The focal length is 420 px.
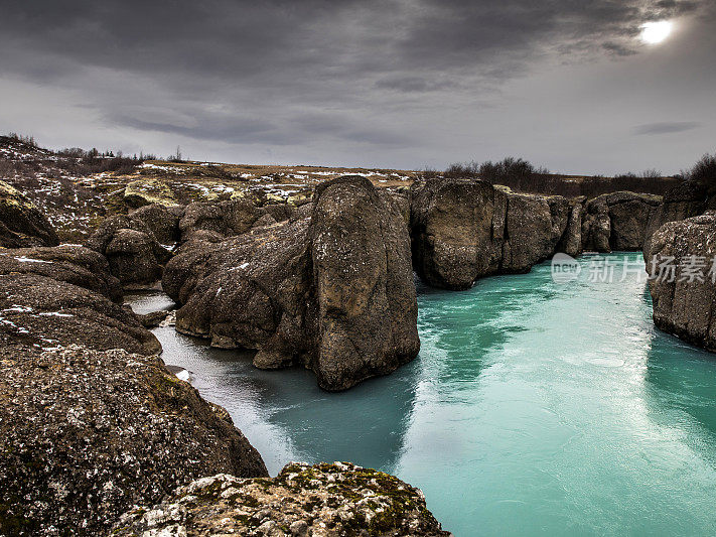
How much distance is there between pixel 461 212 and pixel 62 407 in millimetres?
17518

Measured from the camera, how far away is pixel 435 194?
1896 cm

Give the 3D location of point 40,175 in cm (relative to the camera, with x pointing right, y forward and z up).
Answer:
(-2704, 3679, 791)

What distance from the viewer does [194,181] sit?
43067 millimetres

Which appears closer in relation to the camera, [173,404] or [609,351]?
[173,404]

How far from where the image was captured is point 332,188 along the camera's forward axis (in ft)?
31.4

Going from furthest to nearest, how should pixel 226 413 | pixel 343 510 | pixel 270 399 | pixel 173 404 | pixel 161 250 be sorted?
1. pixel 161 250
2. pixel 270 399
3. pixel 226 413
4. pixel 173 404
5. pixel 343 510

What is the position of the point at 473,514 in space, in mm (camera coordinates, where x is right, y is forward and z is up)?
(1452, 5213, -3074)

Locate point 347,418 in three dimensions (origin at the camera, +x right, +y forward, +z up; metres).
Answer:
(-0.18, 7.56, -2.70)

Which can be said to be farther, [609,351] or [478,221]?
[478,221]

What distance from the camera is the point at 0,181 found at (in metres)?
16.2

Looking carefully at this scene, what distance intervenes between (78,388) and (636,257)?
33.8 metres

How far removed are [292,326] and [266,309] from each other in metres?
0.99

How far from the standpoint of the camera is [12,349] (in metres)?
5.26

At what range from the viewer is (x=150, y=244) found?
17223 mm

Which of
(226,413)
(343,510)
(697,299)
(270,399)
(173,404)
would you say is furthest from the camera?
(697,299)

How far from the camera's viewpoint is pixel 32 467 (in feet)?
9.03

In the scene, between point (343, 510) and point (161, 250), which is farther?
point (161, 250)

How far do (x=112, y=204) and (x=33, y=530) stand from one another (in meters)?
31.7

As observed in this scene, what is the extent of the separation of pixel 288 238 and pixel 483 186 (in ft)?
38.6

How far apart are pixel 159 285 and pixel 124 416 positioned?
49.7 ft

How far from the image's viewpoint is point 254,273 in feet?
35.4

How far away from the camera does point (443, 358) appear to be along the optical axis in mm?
10427
